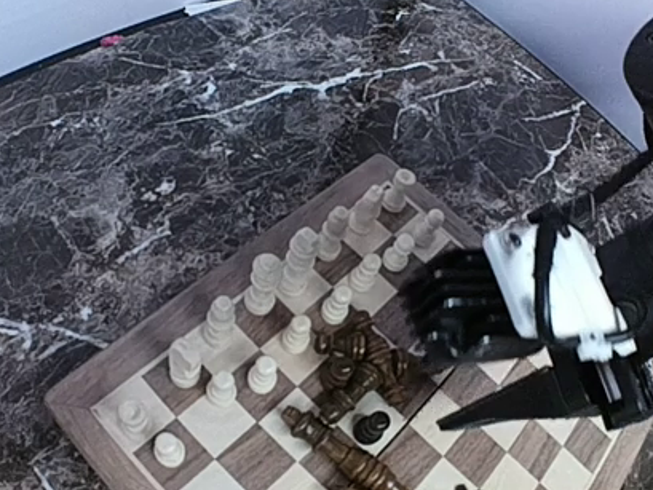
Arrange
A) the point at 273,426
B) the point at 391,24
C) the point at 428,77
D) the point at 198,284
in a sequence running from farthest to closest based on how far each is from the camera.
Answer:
the point at 391,24
the point at 428,77
the point at 198,284
the point at 273,426

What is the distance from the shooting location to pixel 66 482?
0.26 meters

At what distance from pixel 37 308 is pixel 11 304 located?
0.02 m

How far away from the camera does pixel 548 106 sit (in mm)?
538

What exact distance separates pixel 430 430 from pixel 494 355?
149 mm

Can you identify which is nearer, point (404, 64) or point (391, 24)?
point (404, 64)

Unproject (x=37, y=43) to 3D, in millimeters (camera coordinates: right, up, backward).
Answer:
(-260, 179, -423)

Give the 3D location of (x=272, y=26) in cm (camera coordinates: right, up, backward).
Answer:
(-5.3, 21.2, -50.2)

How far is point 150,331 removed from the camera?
0.29 metres

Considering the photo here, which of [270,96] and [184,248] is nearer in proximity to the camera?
[184,248]

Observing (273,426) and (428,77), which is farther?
(428,77)

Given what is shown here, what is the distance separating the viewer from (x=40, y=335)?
29.9 cm

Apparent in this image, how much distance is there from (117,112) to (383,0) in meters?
0.33

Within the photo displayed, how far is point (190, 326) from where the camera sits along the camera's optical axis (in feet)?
0.99

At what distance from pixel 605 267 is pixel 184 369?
20.1 cm

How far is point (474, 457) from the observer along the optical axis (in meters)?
0.29

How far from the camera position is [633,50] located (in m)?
0.17

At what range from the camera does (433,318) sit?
16.3 centimetres

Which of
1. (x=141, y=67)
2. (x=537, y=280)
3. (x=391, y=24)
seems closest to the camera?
(x=537, y=280)

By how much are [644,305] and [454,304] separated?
94 millimetres

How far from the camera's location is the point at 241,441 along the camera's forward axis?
27.3cm

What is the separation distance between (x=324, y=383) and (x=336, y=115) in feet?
0.79

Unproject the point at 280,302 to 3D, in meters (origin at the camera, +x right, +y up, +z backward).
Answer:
(-0.027, -0.034, -0.323)
